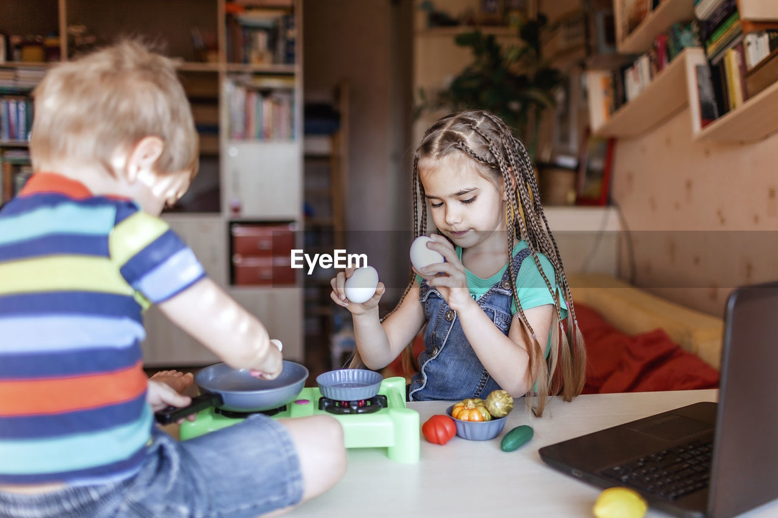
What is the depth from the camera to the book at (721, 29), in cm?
167.5
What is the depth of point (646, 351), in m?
1.662
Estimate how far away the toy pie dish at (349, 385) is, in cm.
87.6
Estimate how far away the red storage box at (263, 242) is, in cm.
330.9
